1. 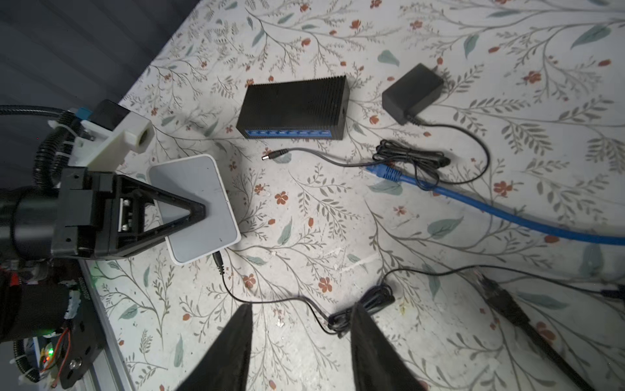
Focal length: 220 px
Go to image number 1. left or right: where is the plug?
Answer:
right
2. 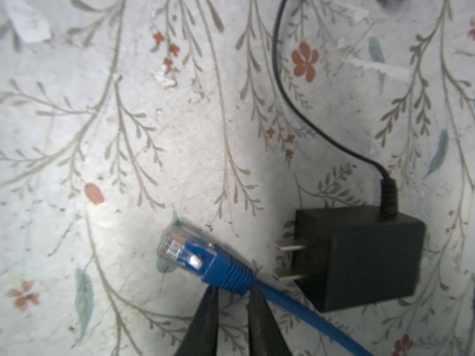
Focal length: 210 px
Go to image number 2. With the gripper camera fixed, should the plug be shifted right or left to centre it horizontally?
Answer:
left
